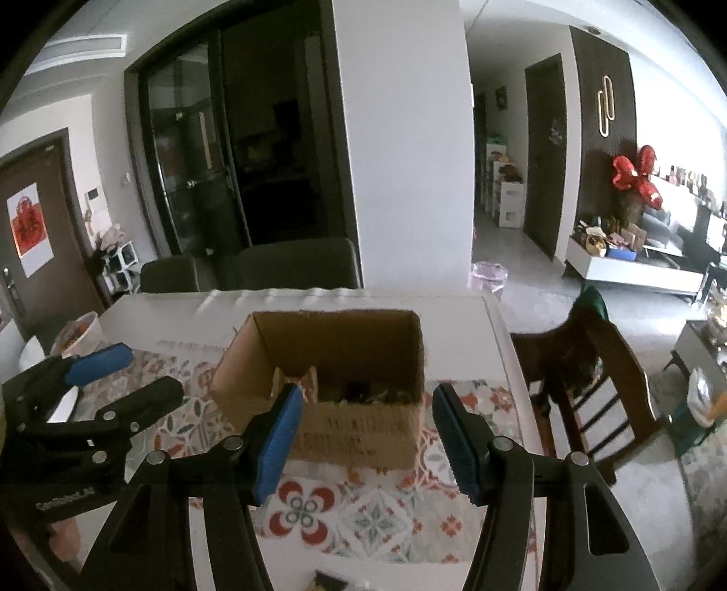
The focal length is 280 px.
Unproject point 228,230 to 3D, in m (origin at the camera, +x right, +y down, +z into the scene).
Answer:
(-0.900, -0.537, 1.602)

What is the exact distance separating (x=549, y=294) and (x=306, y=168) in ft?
6.354

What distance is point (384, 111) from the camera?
3.353ft

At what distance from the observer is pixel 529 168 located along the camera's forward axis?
8.271 ft

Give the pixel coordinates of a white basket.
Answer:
(79,330)

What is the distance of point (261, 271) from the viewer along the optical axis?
29.75 inches

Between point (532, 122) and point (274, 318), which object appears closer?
point (274, 318)

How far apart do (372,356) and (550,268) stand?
2.522 meters

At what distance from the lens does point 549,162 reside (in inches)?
82.04

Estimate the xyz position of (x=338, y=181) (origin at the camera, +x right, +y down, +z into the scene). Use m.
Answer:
(-0.156, -0.706, 1.384)

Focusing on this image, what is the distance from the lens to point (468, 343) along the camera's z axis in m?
0.500

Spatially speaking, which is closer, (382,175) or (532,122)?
(382,175)

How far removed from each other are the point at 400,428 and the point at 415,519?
0.133 meters

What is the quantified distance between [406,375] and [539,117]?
126.31 inches

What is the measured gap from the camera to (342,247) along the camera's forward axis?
71.7cm

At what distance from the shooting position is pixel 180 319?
672 millimetres

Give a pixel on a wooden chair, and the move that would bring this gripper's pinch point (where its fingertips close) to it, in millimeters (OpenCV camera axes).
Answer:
[591, 391], offset (434, 115, 273)

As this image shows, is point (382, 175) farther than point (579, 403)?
Yes

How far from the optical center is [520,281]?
2.064 meters
